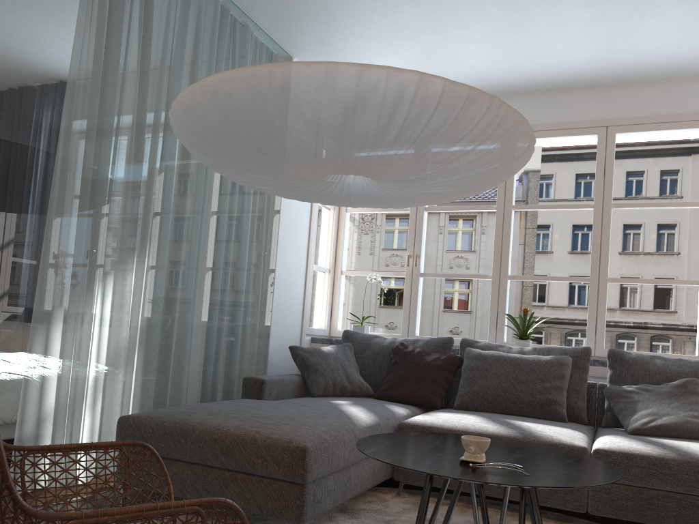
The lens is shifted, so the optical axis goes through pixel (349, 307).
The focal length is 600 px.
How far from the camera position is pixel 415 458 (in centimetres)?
185

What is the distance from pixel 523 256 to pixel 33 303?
5910cm

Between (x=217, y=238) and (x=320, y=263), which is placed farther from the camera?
(x=320, y=263)

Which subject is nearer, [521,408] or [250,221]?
[521,408]

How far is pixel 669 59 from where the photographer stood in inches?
154

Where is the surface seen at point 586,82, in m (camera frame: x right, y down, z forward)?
(1.71, -1.62, 4.34)

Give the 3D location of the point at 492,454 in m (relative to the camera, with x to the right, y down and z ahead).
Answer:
(0.48, 0.49, 2.02)

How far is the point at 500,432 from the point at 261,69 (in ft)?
6.76

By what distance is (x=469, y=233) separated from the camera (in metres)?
61.4

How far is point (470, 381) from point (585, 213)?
5772 centimetres

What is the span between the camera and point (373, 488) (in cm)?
330

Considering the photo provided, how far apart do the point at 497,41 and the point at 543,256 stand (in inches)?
2267

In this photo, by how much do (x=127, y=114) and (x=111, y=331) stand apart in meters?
1.05

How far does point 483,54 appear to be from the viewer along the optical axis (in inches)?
159

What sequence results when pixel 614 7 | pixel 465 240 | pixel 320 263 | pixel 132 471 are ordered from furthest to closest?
pixel 465 240 > pixel 320 263 > pixel 614 7 > pixel 132 471

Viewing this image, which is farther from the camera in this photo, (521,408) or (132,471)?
(521,408)

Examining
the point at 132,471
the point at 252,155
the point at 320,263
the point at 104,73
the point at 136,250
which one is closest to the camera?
the point at 132,471

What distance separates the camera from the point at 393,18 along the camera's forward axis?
3680 millimetres

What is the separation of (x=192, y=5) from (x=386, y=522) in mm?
2875

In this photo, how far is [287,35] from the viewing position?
13.1ft

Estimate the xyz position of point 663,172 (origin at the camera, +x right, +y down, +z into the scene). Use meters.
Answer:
(27.42, -11.81, 52.76)

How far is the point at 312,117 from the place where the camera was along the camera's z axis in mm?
1916

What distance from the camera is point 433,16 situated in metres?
3.62
